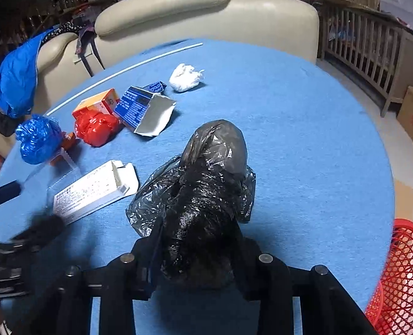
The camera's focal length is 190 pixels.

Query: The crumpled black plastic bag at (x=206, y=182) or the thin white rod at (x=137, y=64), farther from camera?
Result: That's the thin white rod.
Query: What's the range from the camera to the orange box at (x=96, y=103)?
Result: I'd estimate 26.0 centimetres.
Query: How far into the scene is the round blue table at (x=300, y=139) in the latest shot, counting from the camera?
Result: The round blue table at (x=300, y=139) in the latest shot sits about 21.0 centimetres away.
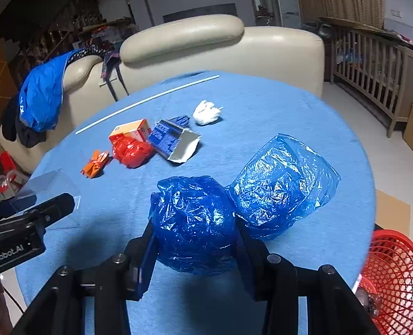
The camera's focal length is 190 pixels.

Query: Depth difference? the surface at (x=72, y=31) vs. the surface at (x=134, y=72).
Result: Depth difference is 147.6 centimetres.
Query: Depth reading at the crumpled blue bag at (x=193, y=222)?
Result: About 9.9 centimetres from the camera.
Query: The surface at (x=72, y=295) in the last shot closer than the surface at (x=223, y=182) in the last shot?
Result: Yes
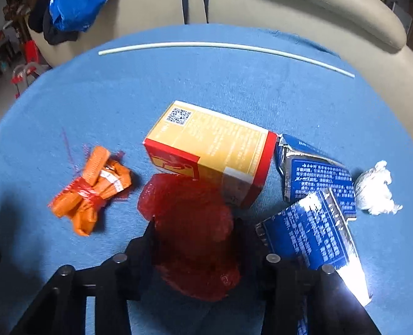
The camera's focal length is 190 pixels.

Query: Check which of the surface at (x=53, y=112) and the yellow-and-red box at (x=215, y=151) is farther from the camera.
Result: The surface at (x=53, y=112) lies farther out.
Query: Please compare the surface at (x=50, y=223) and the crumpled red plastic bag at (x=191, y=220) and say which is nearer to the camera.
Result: The crumpled red plastic bag at (x=191, y=220), by the look of it.
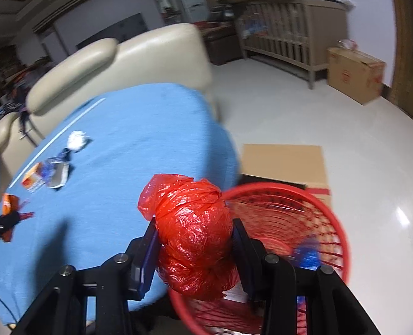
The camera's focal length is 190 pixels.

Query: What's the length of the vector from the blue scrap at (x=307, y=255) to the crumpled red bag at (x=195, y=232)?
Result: Roughly 23.1 centimetres.
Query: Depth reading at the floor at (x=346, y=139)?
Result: Somewhere near 96.7 centimetres.
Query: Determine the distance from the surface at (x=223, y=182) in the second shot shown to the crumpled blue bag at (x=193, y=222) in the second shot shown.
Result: Around 18.1 centimetres, point to point.
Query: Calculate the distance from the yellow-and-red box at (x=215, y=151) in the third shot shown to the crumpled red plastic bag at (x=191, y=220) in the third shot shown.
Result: The distance is about 4.2 centimetres.
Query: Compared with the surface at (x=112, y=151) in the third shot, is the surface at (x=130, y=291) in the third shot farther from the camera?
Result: No
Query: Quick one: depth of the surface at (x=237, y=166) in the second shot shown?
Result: Somewhere near 29.6 centimetres.
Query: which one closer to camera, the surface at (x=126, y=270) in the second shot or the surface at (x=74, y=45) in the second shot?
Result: The surface at (x=126, y=270) in the second shot is closest.
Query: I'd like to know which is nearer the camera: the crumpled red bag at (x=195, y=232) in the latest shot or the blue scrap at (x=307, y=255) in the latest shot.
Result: I'd say the crumpled red bag.
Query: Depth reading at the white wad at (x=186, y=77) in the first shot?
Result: The depth is 29.9 centimetres.
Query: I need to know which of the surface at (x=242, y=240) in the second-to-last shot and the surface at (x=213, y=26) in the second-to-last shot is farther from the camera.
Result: The farther one is the surface at (x=213, y=26) in the second-to-last shot.
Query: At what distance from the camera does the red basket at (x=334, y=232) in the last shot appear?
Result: Depth: 20.5 centimetres.
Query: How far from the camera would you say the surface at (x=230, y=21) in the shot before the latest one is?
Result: 40.8 centimetres.
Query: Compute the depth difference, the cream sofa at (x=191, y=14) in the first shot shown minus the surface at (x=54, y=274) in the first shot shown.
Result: The cream sofa at (x=191, y=14) in the first shot shown is 36.9 centimetres farther back.
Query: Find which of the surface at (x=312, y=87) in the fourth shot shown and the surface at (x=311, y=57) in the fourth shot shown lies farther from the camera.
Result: That would be the surface at (x=312, y=87) in the fourth shot shown.
